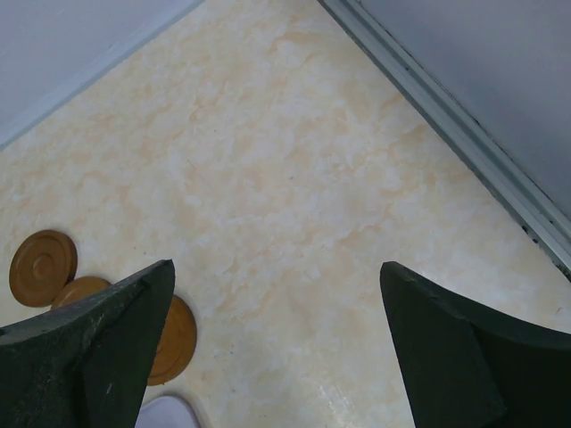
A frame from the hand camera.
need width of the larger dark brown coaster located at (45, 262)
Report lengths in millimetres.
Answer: Approximately 113mm.
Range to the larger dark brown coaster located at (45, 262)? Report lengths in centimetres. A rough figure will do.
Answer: Approximately 49cm.
